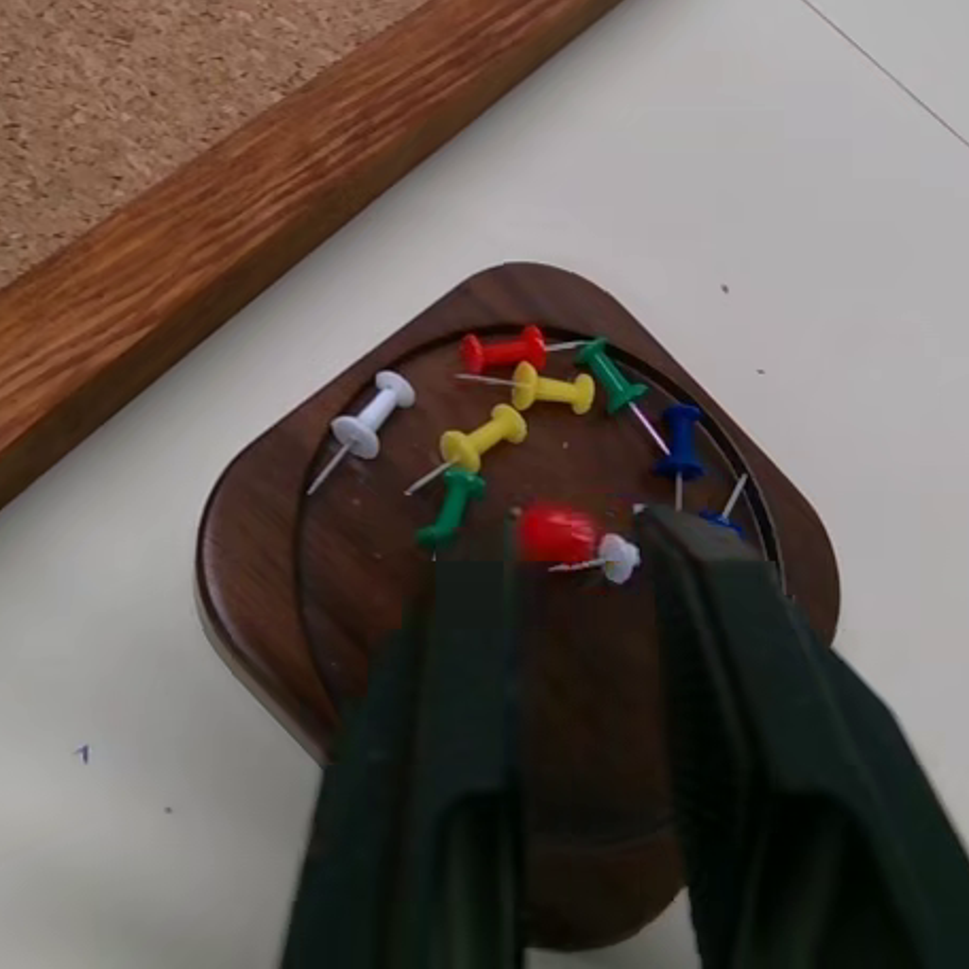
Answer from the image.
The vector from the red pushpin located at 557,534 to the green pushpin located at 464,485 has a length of 0.7 inches.
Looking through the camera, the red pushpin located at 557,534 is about 5.3 inches away.
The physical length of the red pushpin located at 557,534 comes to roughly 0.5 inches.
